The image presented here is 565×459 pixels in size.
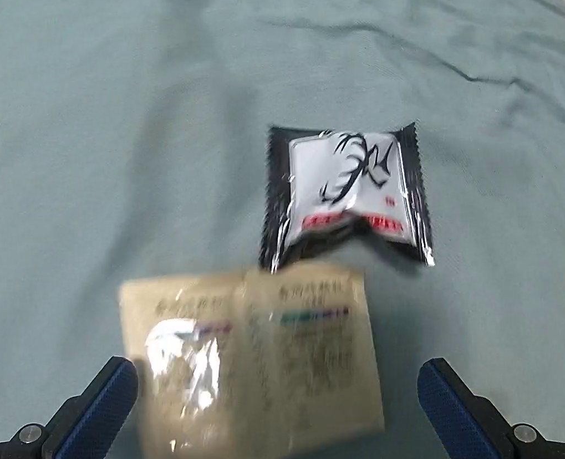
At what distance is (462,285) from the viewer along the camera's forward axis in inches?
5.40

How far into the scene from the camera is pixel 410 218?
0.119m

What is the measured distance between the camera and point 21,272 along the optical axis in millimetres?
118

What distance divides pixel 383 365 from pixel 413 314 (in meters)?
0.024

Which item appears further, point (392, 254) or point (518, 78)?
point (518, 78)

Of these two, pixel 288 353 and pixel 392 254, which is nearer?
pixel 288 353

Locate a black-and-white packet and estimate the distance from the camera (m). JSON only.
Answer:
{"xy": [346, 192], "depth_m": 0.115}

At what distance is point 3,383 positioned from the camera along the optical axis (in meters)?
0.102

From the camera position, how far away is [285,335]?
0.390ft

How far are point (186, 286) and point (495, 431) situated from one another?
4.28 inches

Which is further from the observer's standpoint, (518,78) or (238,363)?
(518,78)

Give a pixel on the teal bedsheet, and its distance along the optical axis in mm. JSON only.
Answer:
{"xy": [60, 159], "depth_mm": 136}

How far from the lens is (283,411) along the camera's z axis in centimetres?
10.9

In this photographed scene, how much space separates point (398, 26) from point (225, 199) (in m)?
0.164

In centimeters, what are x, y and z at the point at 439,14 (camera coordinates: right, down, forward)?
(11.7, -16.5, 20.1)

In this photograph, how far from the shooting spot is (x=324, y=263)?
0.131 metres

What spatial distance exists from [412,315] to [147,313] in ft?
0.343

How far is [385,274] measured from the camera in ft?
0.441

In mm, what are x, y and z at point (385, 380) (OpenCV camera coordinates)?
(41, 59, 122)
